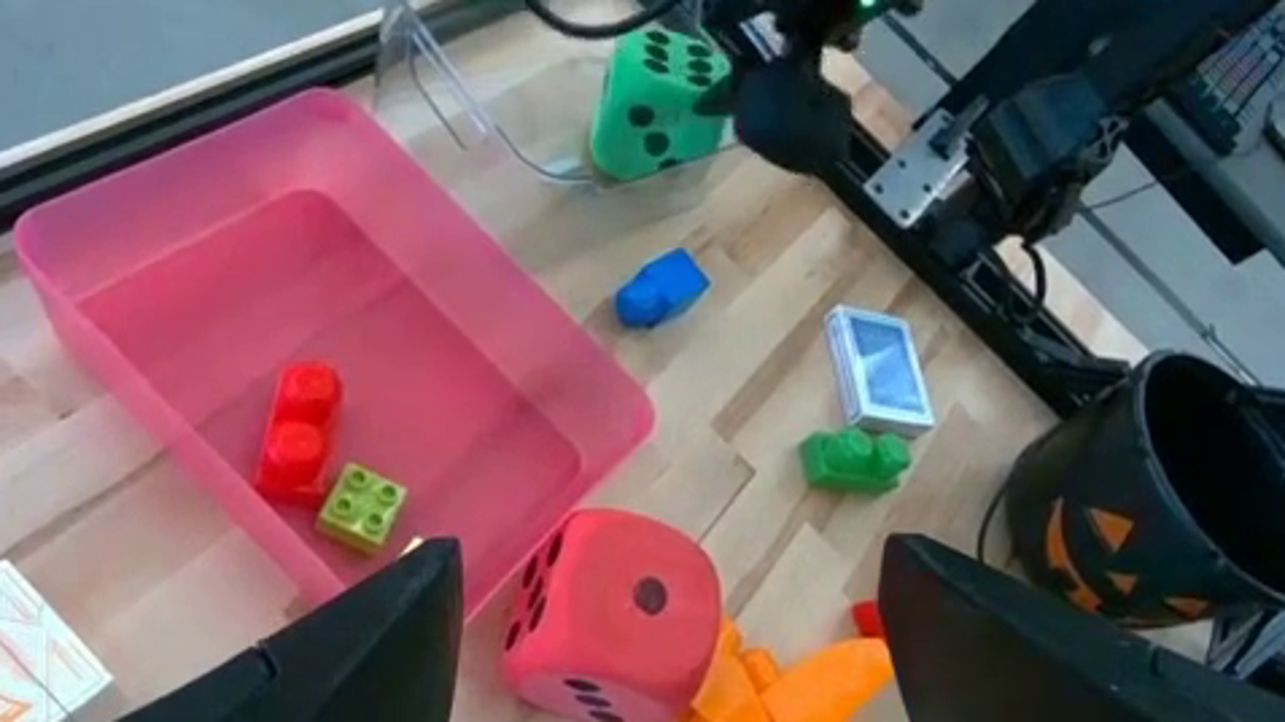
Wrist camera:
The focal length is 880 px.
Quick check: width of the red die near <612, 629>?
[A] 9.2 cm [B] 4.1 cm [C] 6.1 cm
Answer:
[A] 9.2 cm
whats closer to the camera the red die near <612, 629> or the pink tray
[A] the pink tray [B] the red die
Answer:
[B] the red die
